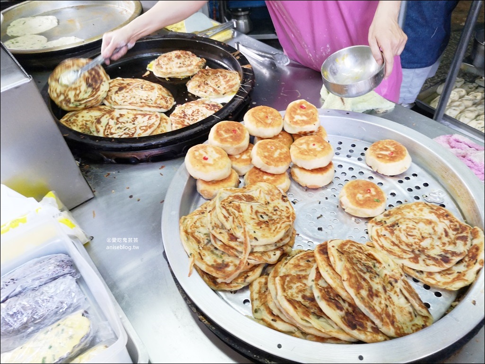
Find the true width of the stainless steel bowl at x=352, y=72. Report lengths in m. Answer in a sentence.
The breadth of the stainless steel bowl at x=352, y=72 is about 0.147 metres.
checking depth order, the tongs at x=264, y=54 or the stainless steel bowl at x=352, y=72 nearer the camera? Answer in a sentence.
Of the tongs at x=264, y=54 and the stainless steel bowl at x=352, y=72, the shallower in depth is the stainless steel bowl.
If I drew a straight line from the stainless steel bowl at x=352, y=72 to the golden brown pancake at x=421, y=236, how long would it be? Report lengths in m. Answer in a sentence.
In the real scene, the stainless steel bowl at x=352, y=72 and the golden brown pancake at x=421, y=236 are separated by 0.410 metres, point to point.
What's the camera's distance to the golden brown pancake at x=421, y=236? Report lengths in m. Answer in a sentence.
Relative to the camera, the golden brown pancake at x=421, y=236 sits at a depth of 0.851 metres.
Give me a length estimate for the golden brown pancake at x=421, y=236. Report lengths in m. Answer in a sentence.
From one end to the other, the golden brown pancake at x=421, y=236 is roughly 0.203 metres.
